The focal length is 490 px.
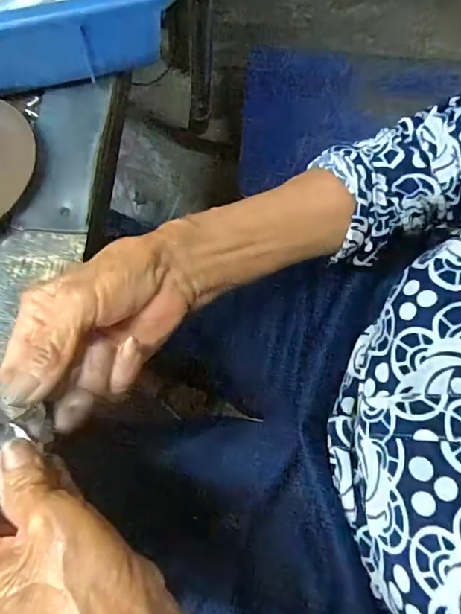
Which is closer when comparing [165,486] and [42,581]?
[42,581]

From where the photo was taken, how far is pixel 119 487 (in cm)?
35.2

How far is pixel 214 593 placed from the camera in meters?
0.33

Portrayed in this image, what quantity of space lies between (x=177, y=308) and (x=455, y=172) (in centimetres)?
18.5

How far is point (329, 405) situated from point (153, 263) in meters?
0.20

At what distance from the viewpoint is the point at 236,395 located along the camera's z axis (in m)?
0.39

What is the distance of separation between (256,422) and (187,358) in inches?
2.69

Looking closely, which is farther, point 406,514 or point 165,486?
point 165,486

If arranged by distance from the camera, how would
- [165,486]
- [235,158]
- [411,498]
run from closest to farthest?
1. [411,498]
2. [165,486]
3. [235,158]

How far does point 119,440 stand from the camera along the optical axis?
36.4 centimetres

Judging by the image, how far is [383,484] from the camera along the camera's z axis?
0.29 metres

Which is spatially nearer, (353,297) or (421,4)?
(353,297)

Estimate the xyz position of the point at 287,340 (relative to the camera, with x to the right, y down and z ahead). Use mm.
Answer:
(42, 23, 390)

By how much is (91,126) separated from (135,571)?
0.27 metres

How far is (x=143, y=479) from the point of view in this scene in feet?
1.18

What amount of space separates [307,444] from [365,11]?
1.57 metres

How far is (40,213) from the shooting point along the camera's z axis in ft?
1.02

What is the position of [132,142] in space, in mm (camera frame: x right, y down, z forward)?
(-233, -394, 1107)

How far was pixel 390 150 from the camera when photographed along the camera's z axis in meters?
0.31

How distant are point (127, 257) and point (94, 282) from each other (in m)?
0.02

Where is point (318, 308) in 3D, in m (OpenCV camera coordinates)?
(0.065, -0.001, 0.387)

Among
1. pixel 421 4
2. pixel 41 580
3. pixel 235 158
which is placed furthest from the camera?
pixel 421 4

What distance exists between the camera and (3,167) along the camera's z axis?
1.031 feet
